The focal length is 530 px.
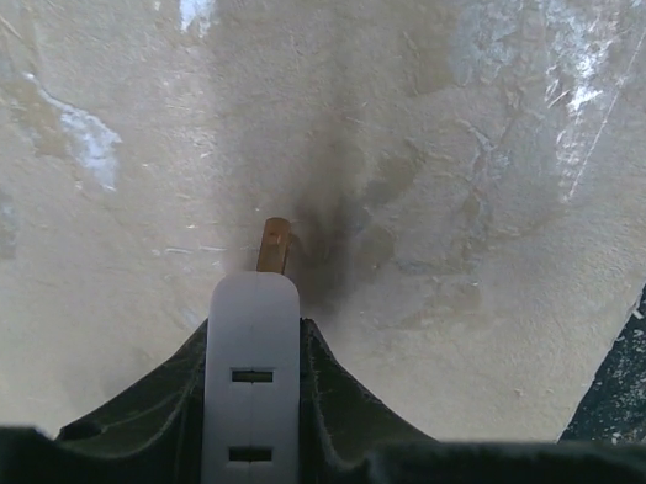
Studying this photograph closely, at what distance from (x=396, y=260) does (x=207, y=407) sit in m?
0.068

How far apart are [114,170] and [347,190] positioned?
2.40 inches

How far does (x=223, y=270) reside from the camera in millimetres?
152

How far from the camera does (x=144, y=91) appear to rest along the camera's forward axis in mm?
119

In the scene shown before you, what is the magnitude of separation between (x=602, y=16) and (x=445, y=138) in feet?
0.117

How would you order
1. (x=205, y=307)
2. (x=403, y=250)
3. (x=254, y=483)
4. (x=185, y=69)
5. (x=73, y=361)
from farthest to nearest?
1. (x=73, y=361)
2. (x=205, y=307)
3. (x=403, y=250)
4. (x=185, y=69)
5. (x=254, y=483)

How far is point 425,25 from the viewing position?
0.336 feet

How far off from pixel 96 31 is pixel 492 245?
104mm

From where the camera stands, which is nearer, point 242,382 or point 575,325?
point 242,382

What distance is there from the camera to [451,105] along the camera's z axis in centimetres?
11.2

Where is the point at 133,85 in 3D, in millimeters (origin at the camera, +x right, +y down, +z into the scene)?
(-44, -36, 119)

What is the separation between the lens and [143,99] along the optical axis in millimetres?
121

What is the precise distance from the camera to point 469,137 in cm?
11.6

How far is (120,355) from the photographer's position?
186mm

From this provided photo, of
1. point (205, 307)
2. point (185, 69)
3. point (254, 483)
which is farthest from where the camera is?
point (205, 307)

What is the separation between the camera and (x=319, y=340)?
12.1cm

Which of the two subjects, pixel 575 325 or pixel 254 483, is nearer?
pixel 254 483

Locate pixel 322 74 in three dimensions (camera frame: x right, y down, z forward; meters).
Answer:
(0.000, -0.035, 0.111)

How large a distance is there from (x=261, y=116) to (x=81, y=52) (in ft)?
0.141

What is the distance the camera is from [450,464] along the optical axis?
0.033 meters

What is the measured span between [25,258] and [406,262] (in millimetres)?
117

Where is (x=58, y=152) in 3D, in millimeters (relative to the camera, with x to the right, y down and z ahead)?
(-69, -23, 134)

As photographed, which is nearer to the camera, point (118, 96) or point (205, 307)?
point (118, 96)
